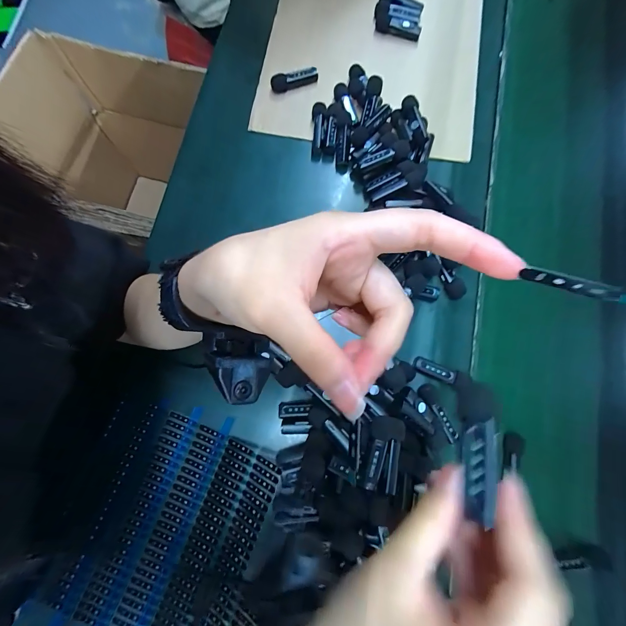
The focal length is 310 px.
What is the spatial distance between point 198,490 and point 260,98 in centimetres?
49.9

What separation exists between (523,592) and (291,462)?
238 mm

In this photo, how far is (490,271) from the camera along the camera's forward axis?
11.5 cm

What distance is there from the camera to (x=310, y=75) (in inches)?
16.49

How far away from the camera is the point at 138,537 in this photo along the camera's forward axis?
311mm

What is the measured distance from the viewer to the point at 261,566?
28.0 cm

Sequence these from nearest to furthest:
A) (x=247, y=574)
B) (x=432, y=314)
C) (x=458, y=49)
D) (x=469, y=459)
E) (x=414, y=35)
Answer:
(x=469, y=459) < (x=247, y=574) < (x=432, y=314) < (x=414, y=35) < (x=458, y=49)

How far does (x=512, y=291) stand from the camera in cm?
86.5

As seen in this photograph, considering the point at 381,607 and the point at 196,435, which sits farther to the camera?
the point at 196,435

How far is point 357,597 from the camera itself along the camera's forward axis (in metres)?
0.121

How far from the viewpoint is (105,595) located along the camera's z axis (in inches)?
11.79

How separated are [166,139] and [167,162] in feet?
0.323

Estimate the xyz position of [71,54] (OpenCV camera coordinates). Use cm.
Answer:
(-45.5, -48.6, 57.9)

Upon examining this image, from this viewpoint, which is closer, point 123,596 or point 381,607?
point 381,607

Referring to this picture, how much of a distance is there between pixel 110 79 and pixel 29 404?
0.640 metres

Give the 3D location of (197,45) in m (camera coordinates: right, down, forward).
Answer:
(-0.312, -0.722, 0.829)

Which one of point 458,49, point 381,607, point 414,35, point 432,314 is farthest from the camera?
point 458,49

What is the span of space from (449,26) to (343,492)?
838mm

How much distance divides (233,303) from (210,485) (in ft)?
0.899

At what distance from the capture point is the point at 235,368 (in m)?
0.177

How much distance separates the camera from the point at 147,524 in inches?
12.34

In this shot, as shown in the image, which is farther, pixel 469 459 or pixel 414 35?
pixel 414 35

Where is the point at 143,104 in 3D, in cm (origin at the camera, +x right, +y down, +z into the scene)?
(-36.2, -44.6, 65.7)
